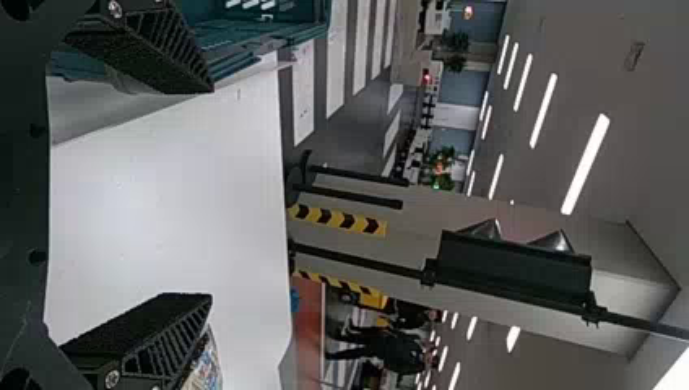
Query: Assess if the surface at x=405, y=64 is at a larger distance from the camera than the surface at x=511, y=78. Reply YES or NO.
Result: NO
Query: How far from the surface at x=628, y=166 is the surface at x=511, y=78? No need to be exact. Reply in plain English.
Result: Just about 7.1 m.
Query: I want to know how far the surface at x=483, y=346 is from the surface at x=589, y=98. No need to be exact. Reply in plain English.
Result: approx 4.4 m
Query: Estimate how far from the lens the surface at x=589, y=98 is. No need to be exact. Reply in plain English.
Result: Somewhere near 4.1 m.
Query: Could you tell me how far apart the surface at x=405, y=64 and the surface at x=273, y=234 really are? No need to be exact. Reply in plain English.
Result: roughly 6.4 m
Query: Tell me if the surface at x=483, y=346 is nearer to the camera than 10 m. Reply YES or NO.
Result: YES
